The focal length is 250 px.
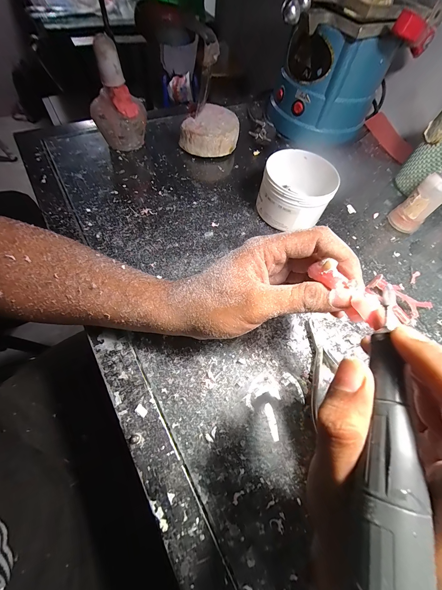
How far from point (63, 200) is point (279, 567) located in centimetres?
42.9

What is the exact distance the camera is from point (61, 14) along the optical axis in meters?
0.663

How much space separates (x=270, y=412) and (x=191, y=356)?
0.292ft

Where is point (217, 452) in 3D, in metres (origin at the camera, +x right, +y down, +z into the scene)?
(-0.003, 0.131, 0.206)

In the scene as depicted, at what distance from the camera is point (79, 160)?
36.7 centimetres

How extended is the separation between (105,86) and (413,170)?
18.03 inches

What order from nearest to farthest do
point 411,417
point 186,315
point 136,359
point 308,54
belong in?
point 411,417, point 186,315, point 136,359, point 308,54

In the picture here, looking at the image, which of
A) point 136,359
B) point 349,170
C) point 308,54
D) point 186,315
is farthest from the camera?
point 349,170

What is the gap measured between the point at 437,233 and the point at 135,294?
0.439 m

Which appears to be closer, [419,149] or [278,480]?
[278,480]

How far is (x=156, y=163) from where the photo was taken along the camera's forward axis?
0.381 m

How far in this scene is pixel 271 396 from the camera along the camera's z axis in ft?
0.762

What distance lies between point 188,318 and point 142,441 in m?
0.113

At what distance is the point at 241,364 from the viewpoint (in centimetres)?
24.3

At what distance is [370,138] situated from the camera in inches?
18.40

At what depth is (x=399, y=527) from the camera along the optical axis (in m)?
0.088

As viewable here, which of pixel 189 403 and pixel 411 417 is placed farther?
pixel 189 403

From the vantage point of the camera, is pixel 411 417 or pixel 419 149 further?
pixel 419 149

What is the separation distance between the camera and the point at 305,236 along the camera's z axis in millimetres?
170

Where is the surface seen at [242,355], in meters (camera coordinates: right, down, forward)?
(0.021, 0.061, 0.247)

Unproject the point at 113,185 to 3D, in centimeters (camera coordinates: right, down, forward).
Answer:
(-15.1, -15.3, 34.8)

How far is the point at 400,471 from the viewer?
9.5cm

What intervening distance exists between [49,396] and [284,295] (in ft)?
1.415
